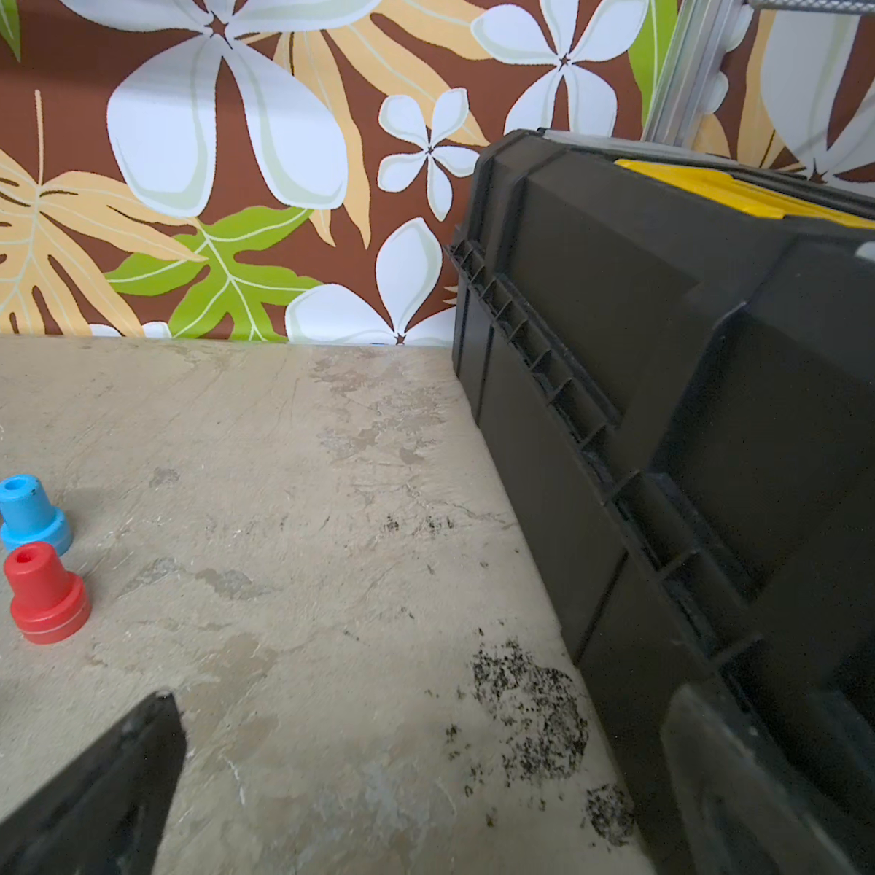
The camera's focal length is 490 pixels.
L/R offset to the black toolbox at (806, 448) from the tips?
9.1 cm to the right
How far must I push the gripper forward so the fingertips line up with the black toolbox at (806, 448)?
4.2 cm
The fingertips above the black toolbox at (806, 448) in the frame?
no
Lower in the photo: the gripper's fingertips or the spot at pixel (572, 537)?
the gripper's fingertips
